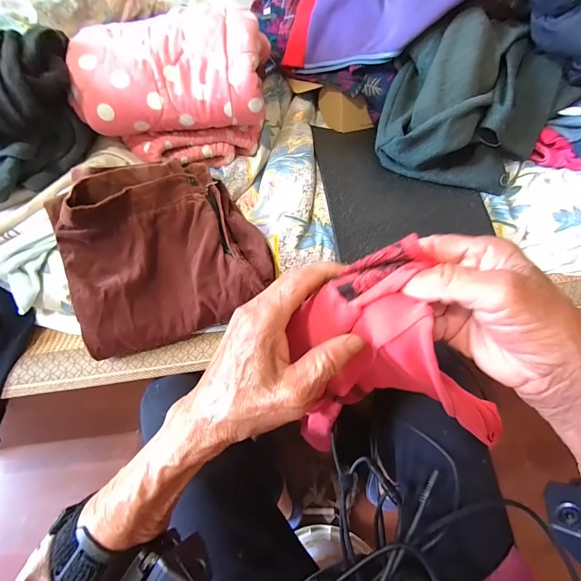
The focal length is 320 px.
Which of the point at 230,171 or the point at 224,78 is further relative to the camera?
the point at 230,171

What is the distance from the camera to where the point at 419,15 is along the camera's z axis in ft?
1.655

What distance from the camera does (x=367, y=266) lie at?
0.197 meters

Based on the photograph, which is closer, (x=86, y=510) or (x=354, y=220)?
(x=86, y=510)

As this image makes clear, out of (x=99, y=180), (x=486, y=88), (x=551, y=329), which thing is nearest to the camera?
(x=551, y=329)

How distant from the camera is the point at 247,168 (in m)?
0.525

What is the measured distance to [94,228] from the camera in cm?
39.6

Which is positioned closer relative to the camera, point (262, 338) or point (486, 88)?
point (262, 338)

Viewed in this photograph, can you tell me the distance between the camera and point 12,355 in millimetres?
437

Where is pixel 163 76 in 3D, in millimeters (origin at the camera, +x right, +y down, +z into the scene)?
(-167, -282, 429)

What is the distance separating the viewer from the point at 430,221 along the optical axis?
1.678ft

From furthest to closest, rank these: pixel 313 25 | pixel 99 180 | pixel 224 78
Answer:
1. pixel 313 25
2. pixel 224 78
3. pixel 99 180

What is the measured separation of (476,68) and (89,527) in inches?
26.80

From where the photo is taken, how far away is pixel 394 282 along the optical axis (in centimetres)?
19.5

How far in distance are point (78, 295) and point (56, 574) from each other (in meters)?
0.281

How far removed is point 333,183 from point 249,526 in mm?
487

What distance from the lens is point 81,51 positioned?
1.386ft

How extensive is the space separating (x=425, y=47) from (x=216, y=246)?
0.454 metres

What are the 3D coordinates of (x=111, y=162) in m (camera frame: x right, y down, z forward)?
(-0.256, -0.183, 0.464)

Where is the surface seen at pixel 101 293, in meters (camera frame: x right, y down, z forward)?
(-0.232, 0.004, 0.397)

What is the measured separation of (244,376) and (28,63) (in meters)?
0.462

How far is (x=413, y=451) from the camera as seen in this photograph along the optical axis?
39.7cm

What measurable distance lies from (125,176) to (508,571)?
62.5 centimetres
